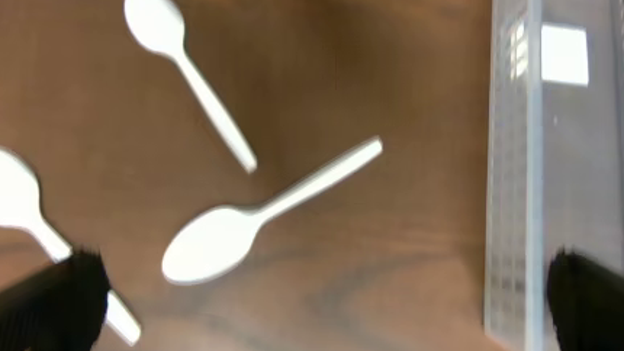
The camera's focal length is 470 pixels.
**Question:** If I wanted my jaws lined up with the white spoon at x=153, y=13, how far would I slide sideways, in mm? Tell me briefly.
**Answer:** From here, 129 mm left.

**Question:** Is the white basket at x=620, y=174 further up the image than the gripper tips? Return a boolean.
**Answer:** True.

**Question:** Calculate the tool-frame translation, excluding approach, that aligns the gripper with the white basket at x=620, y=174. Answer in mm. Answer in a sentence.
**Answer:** It's 223 mm right and 126 mm down.

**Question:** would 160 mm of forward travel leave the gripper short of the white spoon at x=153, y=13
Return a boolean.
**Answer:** true

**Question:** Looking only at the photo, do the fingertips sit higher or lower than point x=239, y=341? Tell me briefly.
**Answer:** In the photo, the fingertips appear higher than point x=239, y=341.

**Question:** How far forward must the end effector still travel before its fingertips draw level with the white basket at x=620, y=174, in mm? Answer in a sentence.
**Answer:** I'd say 223 mm.

